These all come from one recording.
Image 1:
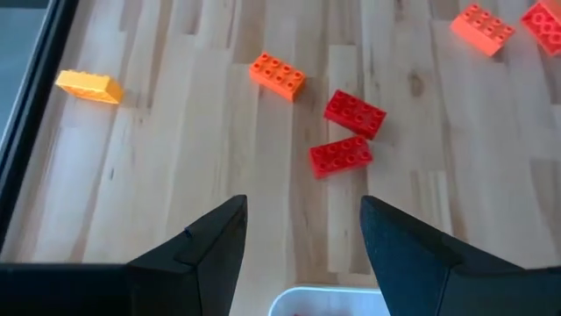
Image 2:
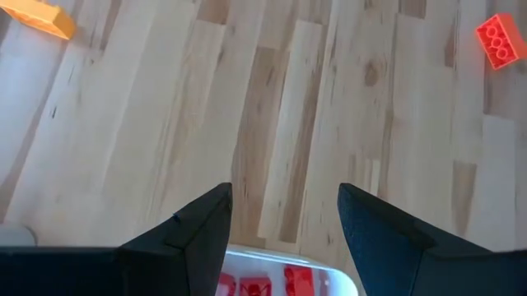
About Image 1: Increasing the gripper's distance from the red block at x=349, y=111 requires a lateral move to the left.
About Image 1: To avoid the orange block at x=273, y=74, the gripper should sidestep right.
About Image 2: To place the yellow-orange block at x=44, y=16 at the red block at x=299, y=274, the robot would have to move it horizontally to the right in the image.
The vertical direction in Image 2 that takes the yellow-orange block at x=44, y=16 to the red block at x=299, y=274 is down.
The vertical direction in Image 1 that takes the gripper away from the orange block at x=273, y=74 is down.
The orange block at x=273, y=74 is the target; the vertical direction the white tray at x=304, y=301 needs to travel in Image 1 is up.
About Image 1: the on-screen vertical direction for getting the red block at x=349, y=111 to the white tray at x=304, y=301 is down
